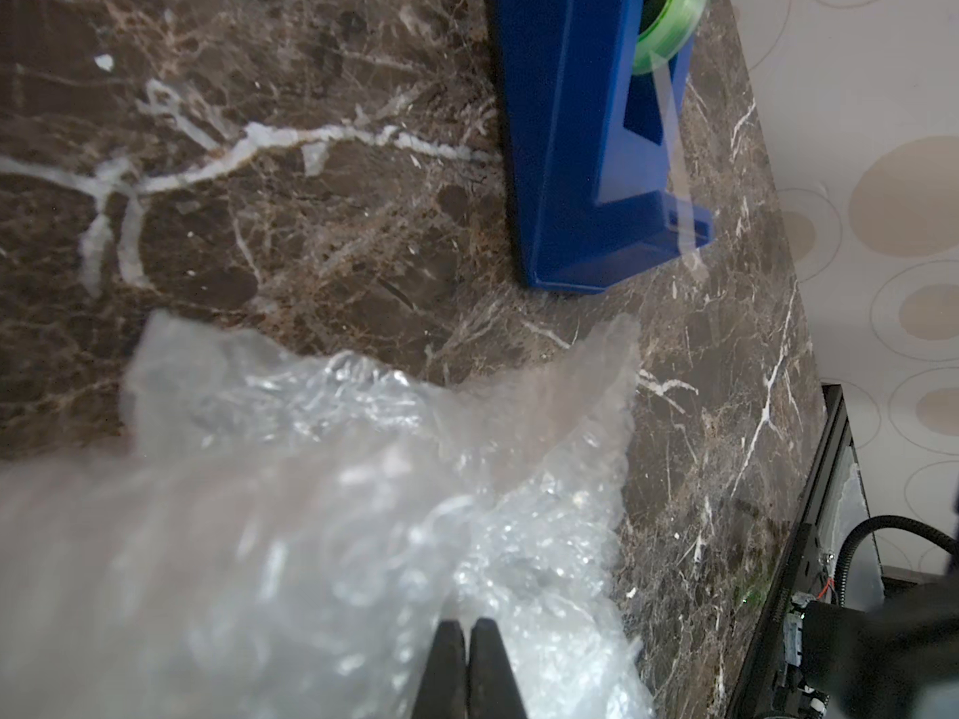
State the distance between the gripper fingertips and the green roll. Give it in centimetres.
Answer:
Approximately 20.8 centimetres.
